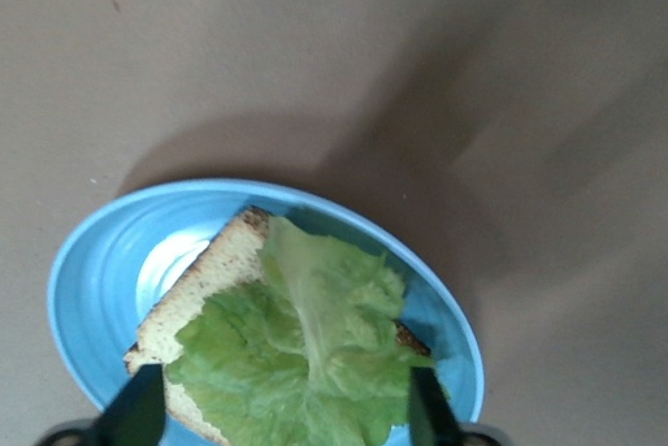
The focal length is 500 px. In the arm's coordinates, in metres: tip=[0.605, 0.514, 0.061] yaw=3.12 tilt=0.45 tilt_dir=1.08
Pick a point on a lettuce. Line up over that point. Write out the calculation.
Lettuce: at (309, 358)
Going straight down, the gripper lands at: (308, 329)
Error right in the picture ≈ -0.001 m
Error up in the picture ≈ -0.017 m
Picture right, in the arm's axes = (cos(yaw), sin(yaw)) = (cos(3.12), sin(3.12)) = (-1.000, 0.022)
Picture up, in the arm's axes = (-sin(yaw), cos(yaw)) = (-0.022, -1.000)
Move = error right × picture right + error up × picture up = -0.001 × (-1.000, 0.022) + (-0.017) × (-0.022, -1.000) = (0.001, 0.017) m
Target = tip + move = (0.605, 0.514) + (0.001, 0.017) = (0.606, 0.531) m
Distance to move = √(0.001² + 0.017²) = 0.017 m
Lined up before the move (within 0.02 m)? 0.017 < 0.02, so yes
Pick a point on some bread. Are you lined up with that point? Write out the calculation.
Bread: at (211, 285)
Going straight down, the gripper lands at: (308, 329)
Error right in the picture ≈ -0.048 m
Error up in the picture ≈ -0.004 m
Picture right, in the arm's axes = (cos(yaw), sin(yaw)) = (cos(3.12), sin(3.12)) = (-1.000, 0.022)
Picture up, in the arm's axes = (-sin(yaw), cos(yaw)) = (-0.022, -1.000)
Move = error right × picture right + error up × picture up = -0.048 × (-1.000, 0.022) + (-0.004) × (-0.022, -1.000) = (0.048, 0.003) m
Target = tip + move = (0.605, 0.514) + (0.048, 0.003) = (0.653, 0.517) m
Distance to move = √(0.048² + 0.003²) = 0.048 m
Lined up (within 0.02 m)? 0.048 ≥ 0.02, so no
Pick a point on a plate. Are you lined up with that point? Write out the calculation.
Plate: at (89, 280)
Going straight down, the gripper lands at: (308, 329)
Error right in the picture ≈ -0.109 m
Error up in the picture ≈ -0.010 m, after correcting for the viewing angle (in raw pixels, the point is above the landing spot)
Picture right, in the arm's axes = (cos(yaw), sin(yaw)) = (cos(3.12), sin(3.12)) = (-1.000, 0.022)
Picture up, in the arm's axes = (-sin(yaw), cos(yaw)) = (-0.022, -1.000)
Move = error right × picture right + error up × picture up = -0.109 × (-1.000, 0.022) + (-0.010) × (-0.022, -1.000) = (0.109, 0.008) m
Target = tip + move = (0.605, 0.514) + (0.109, 0.008) = (0.714, 0.522) m
Distance to move = √(0.109² + 0.008²) = 0.109 m
Lined up (within 0.02 m)? 0.109 ≥ 0.02, so no
